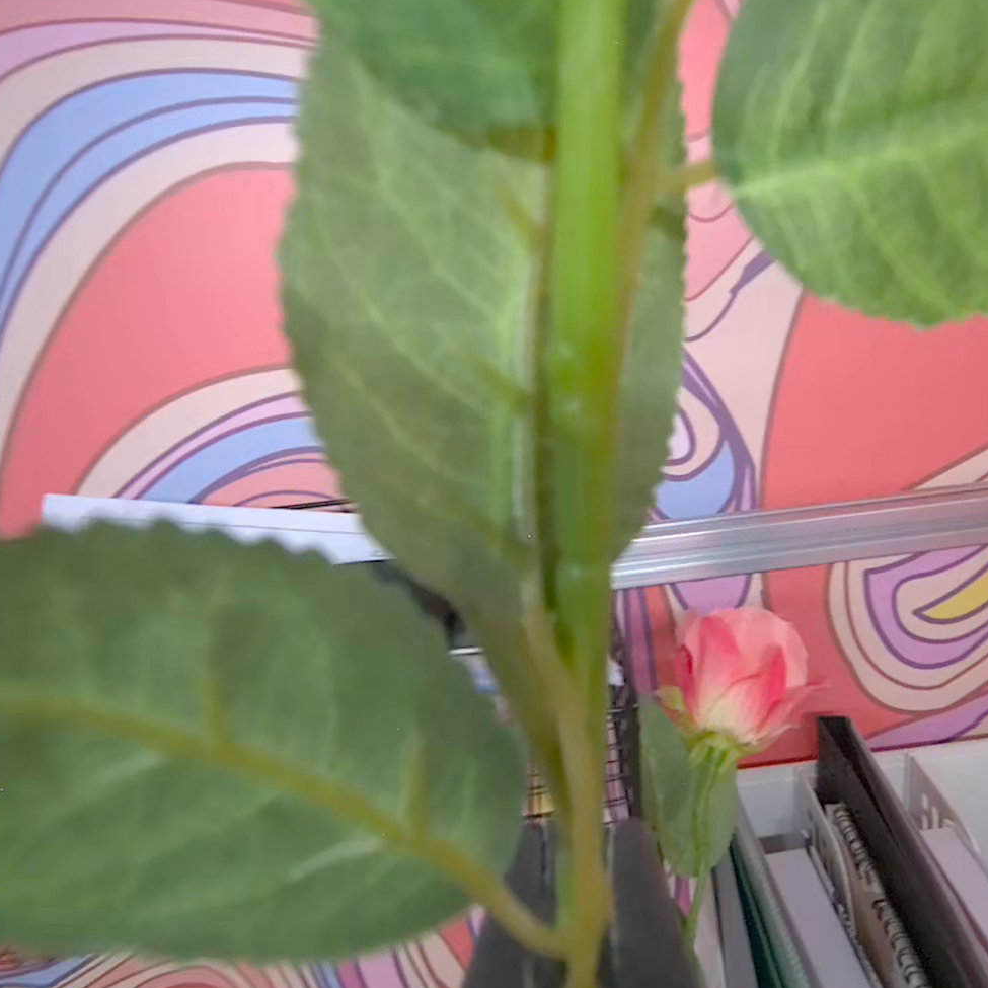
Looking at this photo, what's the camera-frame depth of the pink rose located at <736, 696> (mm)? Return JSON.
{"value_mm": 314}
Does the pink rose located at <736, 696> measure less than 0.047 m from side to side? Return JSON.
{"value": false}
